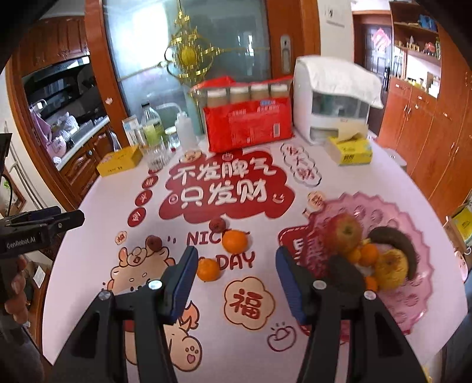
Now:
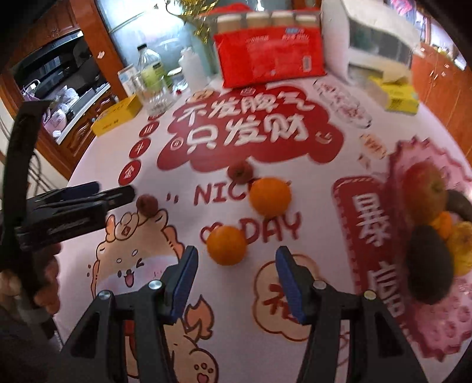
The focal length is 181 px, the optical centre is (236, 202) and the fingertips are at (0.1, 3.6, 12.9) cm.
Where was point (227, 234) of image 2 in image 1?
[208, 263]
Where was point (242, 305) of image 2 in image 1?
[216, 306]
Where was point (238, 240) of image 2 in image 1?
[214, 266]
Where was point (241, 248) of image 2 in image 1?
[216, 272]
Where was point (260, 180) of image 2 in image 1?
[229, 231]
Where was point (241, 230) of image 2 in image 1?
[216, 262]
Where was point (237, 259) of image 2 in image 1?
[214, 278]
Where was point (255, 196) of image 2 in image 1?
[226, 241]
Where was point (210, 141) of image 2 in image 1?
[198, 200]
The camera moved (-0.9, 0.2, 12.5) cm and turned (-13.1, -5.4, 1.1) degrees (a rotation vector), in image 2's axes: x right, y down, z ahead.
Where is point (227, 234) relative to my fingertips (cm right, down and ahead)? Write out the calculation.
In image 1: (208, 263)
Lens distortion: too large to triangulate
Depth by eye ≈ 16.4 cm
Right of the camera = (x - centre x) * depth / focal length = (227 - 236) * 16.4 / 181 = -0.8 cm
Down from the camera = (y - centre y) * depth / focal length = (234 - 202) * 16.4 / 181 = 2.9 cm
From the fingertips = (right, down, depth) - fingertips = (-0.8, 2.9, 16.4) - (0.1, 3.6, 12.9) = (-0.9, -0.7, 3.5) cm
Between the fingers? no
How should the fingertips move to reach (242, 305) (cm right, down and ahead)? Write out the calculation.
In image 1: (216, 306)
Lens distortion: too large to triangulate
Depth by eye ≈ 15.7 cm
Right of the camera ≈ 0.6 cm
Down from the camera ≈ 10.1 cm
From the fingertips = (right, down, depth) - fingertips = (0.6, 10.1, 15.7) - (0.1, 3.6, 12.9) = (0.5, 6.5, 2.8) cm
Between the fingers? no
